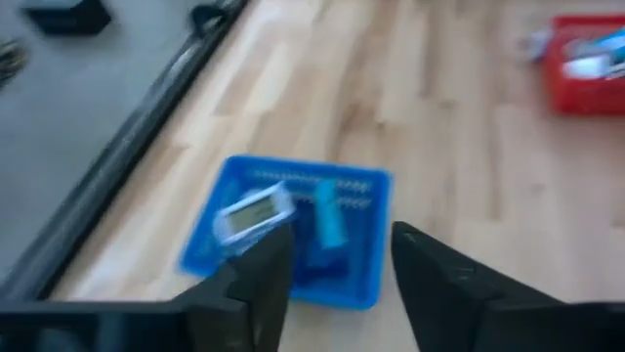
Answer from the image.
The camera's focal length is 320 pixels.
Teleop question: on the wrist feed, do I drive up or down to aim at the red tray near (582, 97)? up
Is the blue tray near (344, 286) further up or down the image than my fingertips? down
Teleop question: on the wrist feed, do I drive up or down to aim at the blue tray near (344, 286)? down
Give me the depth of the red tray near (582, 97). 32.1 centimetres
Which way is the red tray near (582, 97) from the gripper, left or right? right
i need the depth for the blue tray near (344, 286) 27.1 centimetres
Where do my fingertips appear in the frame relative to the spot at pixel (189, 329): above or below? above
